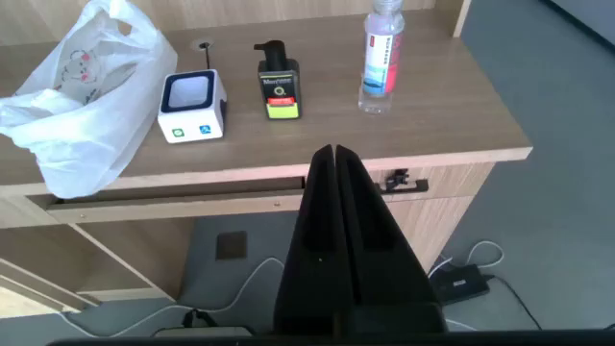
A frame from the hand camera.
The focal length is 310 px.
range the dark pump bottle @ (279, 82) to the white barcode scanner @ (192, 106) - 146 millimeters
width of the dark pump bottle @ (279, 82) - 63 millimeters
farther from viewpoint the bag @ (83, 91) vs the dark pump bottle @ (279, 82) - The bag
